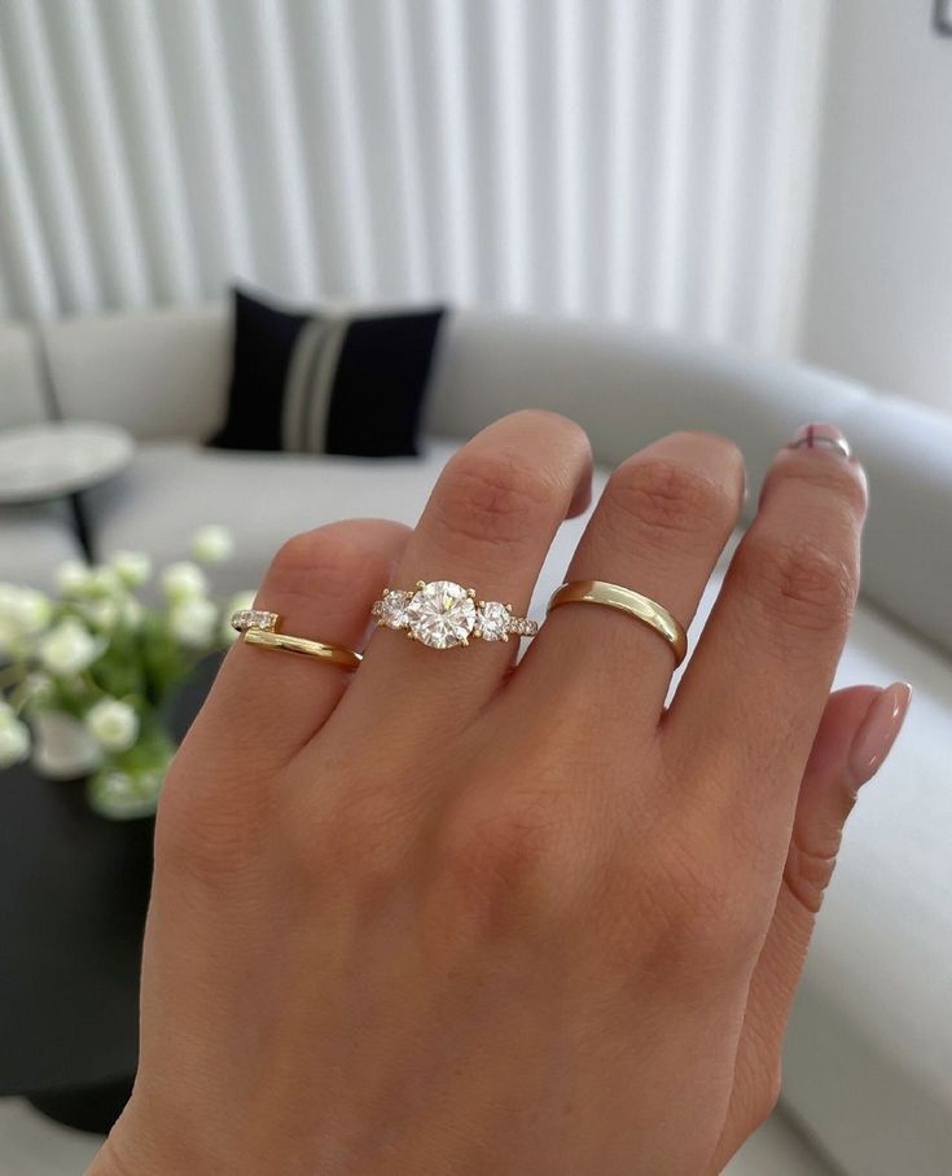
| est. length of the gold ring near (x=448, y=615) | 21 mm |
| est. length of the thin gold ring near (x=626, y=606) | 17 mm |
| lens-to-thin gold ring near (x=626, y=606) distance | 174 mm |
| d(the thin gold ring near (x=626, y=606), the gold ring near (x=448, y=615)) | 23 mm |
